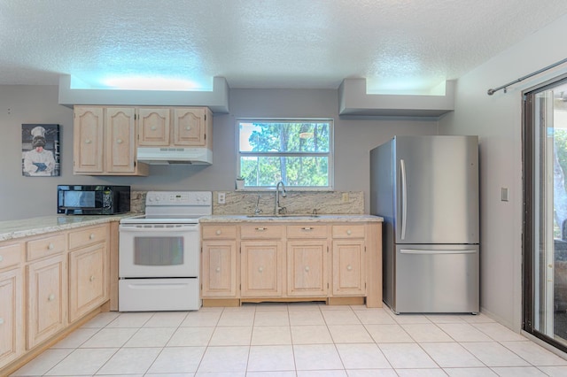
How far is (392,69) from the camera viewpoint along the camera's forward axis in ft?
9.87

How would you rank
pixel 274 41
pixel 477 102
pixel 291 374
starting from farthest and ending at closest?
pixel 477 102 → pixel 274 41 → pixel 291 374

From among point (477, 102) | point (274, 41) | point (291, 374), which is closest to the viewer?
point (291, 374)

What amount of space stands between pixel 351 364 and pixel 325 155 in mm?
2284

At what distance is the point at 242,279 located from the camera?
9.55ft

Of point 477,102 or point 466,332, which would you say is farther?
point 477,102

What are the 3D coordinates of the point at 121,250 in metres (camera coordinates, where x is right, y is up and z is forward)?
(-1.53, -0.59, 2.81)

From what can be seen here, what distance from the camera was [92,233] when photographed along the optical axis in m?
2.57

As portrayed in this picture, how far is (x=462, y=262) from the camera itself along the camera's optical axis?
9.07 feet

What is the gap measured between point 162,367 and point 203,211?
1.79 m

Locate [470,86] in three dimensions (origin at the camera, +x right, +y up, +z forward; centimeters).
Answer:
(191, 105, 304)

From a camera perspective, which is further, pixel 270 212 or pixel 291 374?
pixel 270 212

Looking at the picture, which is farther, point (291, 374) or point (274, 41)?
point (274, 41)

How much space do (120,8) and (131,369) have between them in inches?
94.0

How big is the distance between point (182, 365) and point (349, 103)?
2823mm

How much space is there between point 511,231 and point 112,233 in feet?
11.7

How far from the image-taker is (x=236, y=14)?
2068mm

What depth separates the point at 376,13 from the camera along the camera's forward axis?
205 cm

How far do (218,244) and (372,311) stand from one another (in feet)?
5.34

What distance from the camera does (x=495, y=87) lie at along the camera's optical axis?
2.69 metres

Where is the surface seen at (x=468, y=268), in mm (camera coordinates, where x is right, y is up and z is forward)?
(1721, -747, 2768)

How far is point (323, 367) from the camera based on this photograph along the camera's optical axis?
1919mm

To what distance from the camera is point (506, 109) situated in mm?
2561
